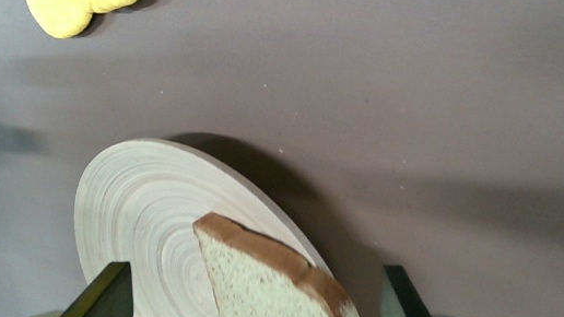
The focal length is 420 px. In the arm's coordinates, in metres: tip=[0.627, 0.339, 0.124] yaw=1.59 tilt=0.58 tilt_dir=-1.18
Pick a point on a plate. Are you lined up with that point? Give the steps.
Plate: pixel (143, 194)
Going straight down, the gripper lands at: (371, 162)
Error right in the image ≈ -0.195 m
Error up in the image ≈ -0.067 m
Image right, in the arm's axes = (cos(yaw), sin(yaw)) = (cos(1.59), sin(1.59)) = (-0.019, 1.000)
Image up, in the arm's axes = (-sin(yaw), cos(yaw)) = (-1.000, -0.019)
Move = error right × image right + error up × image up = -0.195 × (-0.019, 1.000) + (-0.067) × (-1.000, -0.019) = (0.071, -0.194) m
Goal = tip + move = (0.627, 0.339) + (0.071, -0.194) = (0.698, 0.145) m
Distance to move = √(0.071² + (-0.194)²) = 0.207 m
Lined up (within 0.02 m)? 0.207 ≥ 0.02, so no
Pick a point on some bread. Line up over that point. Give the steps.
Bread: pixel (289, 315)
Going straight down, the gripper lands at: (371, 162)
Error right in the image ≈ -0.033 m
Error up in the image ≈ -0.099 m
Image right, in the arm's axes = (cos(yaw), sin(yaw)) = (cos(1.59), sin(1.59)) = (-0.019, 1.000)
Image up, in the arm's axes = (-sin(yaw), cos(yaw)) = (-1.000, -0.019)
Move = error right × image right + error up × image up = -0.033 × (-0.019, 1.000) + (-0.099) × (-1.000, -0.019) = (0.100, -0.031) m
Goal = tip + move = (0.627, 0.339) + (0.100, -0.031) = (0.727, 0.308) m
Distance to move = √(0.100² + (-0.031)²) = 0.105 m
Lined up before moving (within 0.02 m)? 0.105 ≥ 0.02, so no
